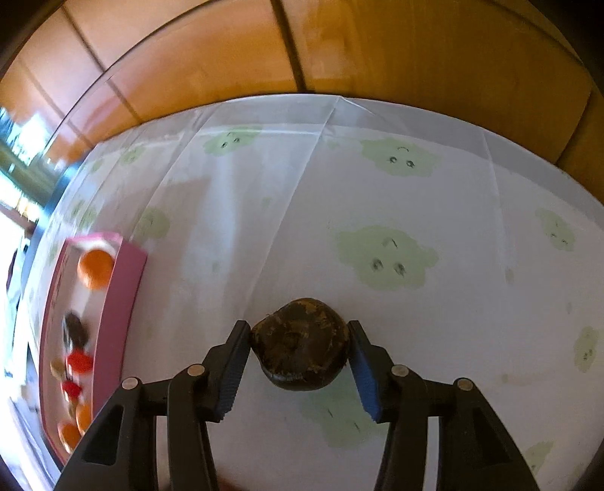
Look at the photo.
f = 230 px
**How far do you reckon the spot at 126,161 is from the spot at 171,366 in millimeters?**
approximately 323 mm

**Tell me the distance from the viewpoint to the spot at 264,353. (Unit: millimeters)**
approximately 102 mm

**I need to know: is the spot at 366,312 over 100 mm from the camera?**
yep

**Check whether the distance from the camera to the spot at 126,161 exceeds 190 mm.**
yep

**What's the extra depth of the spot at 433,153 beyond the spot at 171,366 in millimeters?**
approximately 24 mm

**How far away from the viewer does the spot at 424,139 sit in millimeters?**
approximately 166 mm

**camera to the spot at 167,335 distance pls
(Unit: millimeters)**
approximately 144 mm

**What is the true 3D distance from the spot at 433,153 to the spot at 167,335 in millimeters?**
approximately 259 mm

